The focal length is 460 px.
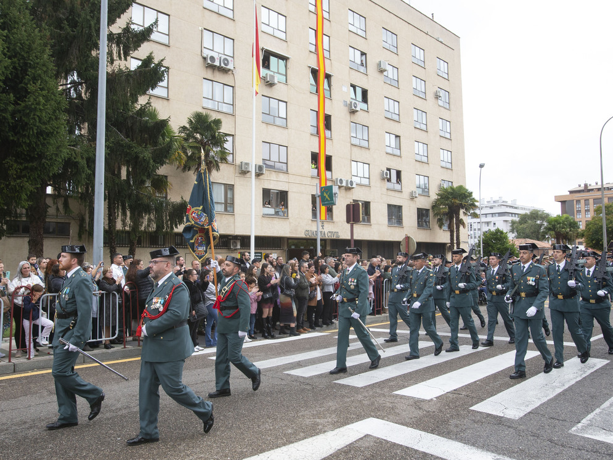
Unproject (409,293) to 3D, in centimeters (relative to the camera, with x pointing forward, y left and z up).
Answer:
(992, -223, -138)

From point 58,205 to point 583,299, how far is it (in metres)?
20.8

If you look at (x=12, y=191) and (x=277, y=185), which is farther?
(x=277, y=185)

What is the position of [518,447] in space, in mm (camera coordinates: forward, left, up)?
(4375, -2018, -2069)

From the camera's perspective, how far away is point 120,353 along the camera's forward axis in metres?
9.12

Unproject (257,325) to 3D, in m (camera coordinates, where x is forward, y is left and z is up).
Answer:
(11.81, 1.26, -2.46)

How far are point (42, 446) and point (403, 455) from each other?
3.48 metres

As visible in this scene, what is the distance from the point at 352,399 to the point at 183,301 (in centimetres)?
266

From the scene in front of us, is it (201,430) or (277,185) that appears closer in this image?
(201,430)

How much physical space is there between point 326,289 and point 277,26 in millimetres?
23165

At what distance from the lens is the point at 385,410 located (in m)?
5.45

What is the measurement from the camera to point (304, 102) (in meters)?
31.5

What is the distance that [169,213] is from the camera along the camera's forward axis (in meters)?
22.4

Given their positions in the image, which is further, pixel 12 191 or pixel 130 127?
pixel 130 127

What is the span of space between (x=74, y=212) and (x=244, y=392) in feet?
59.0

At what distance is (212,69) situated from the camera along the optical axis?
88.1ft

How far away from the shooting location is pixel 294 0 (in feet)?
104

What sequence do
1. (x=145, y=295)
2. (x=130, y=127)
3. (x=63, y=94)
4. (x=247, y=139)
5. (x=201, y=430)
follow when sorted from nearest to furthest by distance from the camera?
(x=201, y=430)
(x=145, y=295)
(x=63, y=94)
(x=130, y=127)
(x=247, y=139)

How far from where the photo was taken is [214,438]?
4603 millimetres

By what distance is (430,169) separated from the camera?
137 feet

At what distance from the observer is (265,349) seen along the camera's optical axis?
9.65 metres

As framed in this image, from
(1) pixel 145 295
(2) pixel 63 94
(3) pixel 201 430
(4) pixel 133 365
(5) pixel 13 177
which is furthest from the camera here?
(2) pixel 63 94

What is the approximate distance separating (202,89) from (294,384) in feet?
75.5
